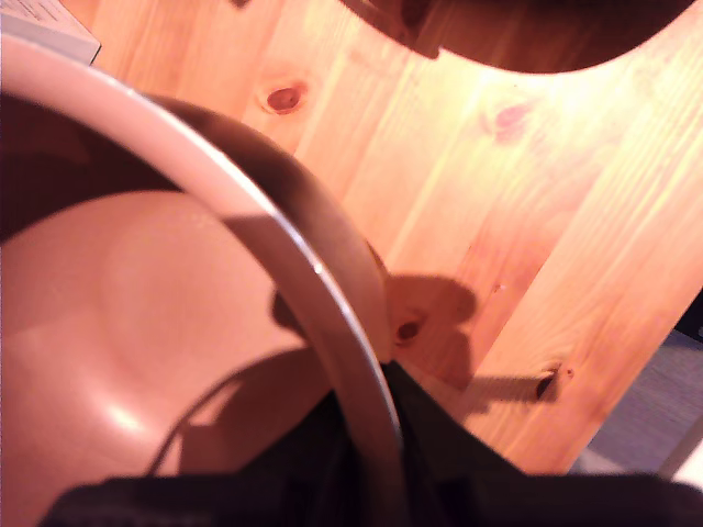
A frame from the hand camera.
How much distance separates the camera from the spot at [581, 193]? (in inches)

11.4 inches.

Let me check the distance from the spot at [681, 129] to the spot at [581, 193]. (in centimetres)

6.0 centimetres.

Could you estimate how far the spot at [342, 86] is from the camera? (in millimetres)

313 millimetres.

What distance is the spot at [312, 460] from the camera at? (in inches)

3.3 inches.

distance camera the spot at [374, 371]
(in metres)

0.088 metres.

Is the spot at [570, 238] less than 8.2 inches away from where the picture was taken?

Nope.

